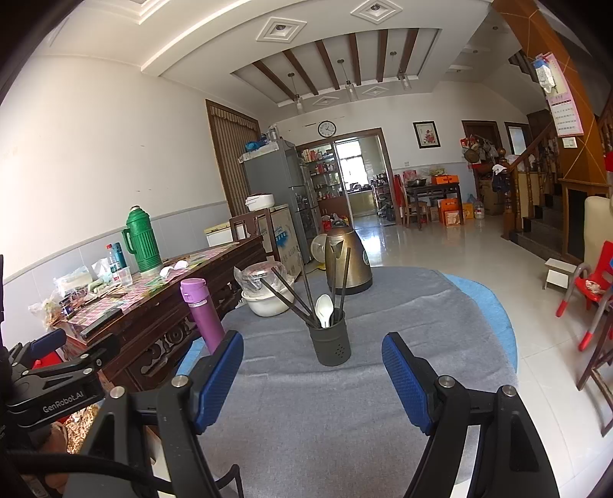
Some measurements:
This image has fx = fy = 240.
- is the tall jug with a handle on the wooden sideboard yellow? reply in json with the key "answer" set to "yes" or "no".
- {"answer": "no"}
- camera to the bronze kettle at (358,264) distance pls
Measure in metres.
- roughly 0.736 m
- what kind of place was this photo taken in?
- inside a home
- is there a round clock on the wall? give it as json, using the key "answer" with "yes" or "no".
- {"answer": "yes"}
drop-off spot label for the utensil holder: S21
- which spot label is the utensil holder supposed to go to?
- S21
